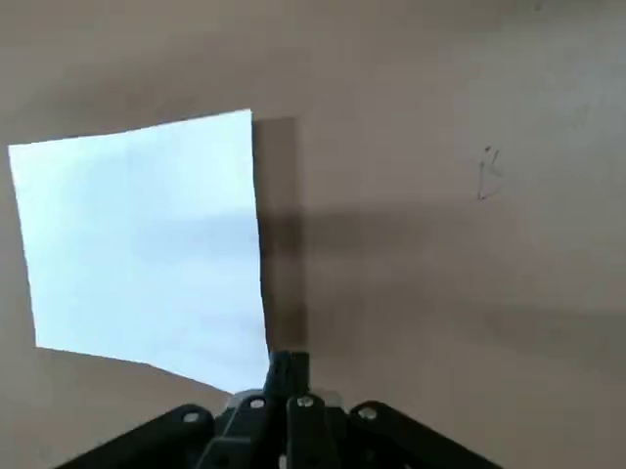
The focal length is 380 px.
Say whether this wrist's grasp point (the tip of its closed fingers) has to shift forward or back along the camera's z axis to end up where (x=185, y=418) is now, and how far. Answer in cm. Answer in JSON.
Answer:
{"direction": "back", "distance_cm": 5.4}

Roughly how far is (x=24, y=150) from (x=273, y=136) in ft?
0.850

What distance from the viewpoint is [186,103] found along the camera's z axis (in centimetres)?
29.5

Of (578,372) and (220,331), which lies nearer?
(578,372)

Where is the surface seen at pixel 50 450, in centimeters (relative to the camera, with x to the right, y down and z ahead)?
(-29.6, 24.2, 42.3)

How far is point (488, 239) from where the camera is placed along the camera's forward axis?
234mm

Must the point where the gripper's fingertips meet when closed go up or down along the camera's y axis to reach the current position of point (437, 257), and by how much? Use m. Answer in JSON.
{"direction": "up", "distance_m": 0.041}

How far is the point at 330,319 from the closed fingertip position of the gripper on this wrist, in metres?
0.125

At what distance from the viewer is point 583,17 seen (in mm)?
201

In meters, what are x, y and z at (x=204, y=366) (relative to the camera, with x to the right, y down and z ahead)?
(-0.093, 0.111, 0.319)

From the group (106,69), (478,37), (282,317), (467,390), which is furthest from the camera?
(106,69)

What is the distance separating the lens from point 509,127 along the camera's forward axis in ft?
0.724

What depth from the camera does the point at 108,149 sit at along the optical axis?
32.1 centimetres

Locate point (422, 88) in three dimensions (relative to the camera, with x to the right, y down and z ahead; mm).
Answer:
(67, -92, 234)

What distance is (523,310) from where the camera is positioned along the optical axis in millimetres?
233

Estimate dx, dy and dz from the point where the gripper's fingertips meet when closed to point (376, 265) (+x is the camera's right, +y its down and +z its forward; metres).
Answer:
(0.051, -0.035, 0.105)

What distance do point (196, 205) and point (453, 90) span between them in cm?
20.1

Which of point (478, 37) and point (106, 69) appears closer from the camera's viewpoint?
point (478, 37)

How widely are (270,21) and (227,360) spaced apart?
0.258 m

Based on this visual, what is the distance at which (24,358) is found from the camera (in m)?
0.411

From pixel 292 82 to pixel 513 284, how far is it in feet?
0.645

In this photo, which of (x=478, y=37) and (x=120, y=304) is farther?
(x=120, y=304)

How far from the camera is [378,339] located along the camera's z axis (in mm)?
268

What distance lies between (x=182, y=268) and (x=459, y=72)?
0.813ft

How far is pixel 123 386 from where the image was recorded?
368mm

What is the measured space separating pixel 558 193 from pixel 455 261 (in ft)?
0.229

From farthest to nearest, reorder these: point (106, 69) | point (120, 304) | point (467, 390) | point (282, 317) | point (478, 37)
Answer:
point (120, 304) → point (106, 69) → point (282, 317) → point (467, 390) → point (478, 37)
